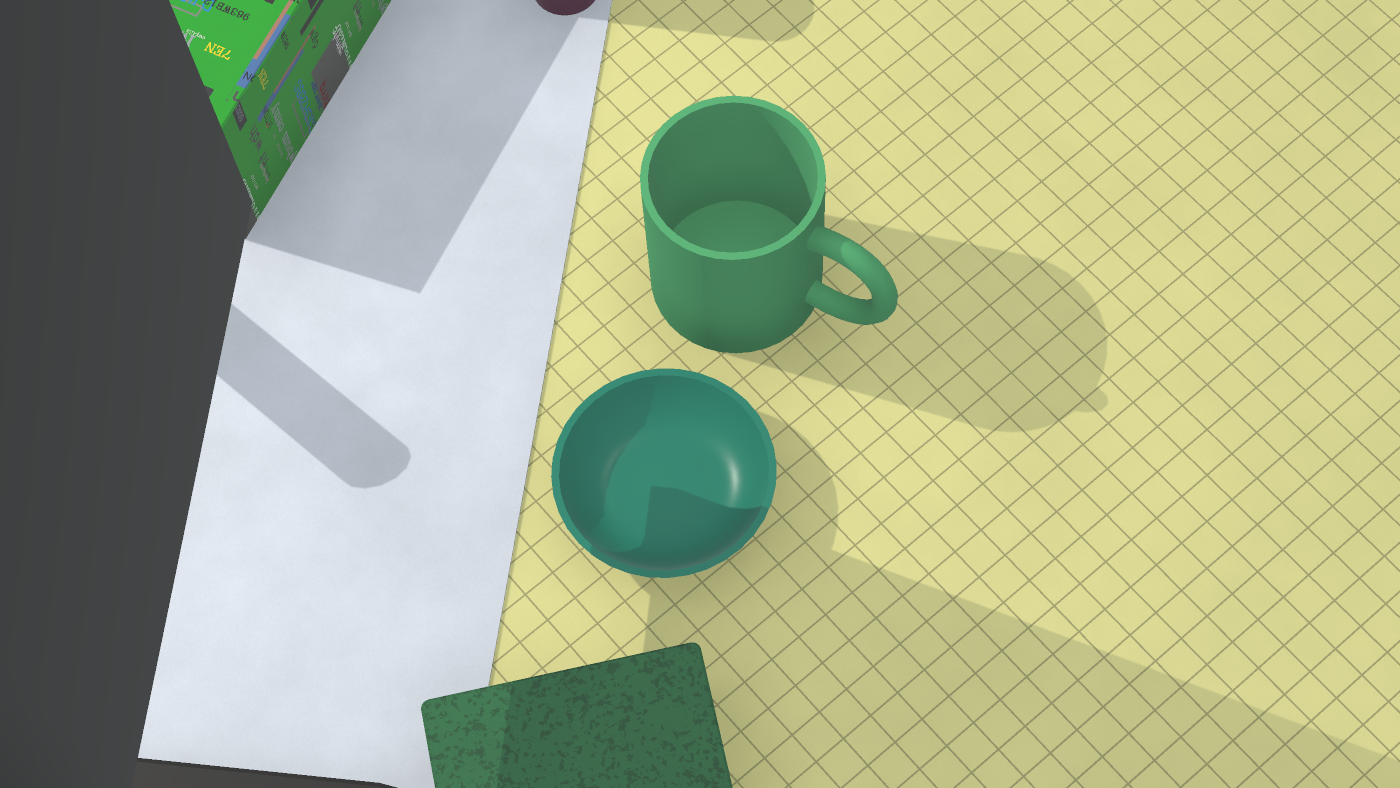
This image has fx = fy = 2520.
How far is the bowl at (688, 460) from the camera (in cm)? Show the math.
Actual size: about 8.6 cm
Endpoints: (564, 522), (763, 423)
Size in pixels = sqrt((763 - 564)^2 + (522 - 423)^2) = 222 px
Distance = focal length * actual size / size in pixels = 2520 * 8.6 / 222 = 97.6 cm
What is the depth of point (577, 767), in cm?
90.2
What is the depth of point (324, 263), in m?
1.026
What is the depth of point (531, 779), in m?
0.901
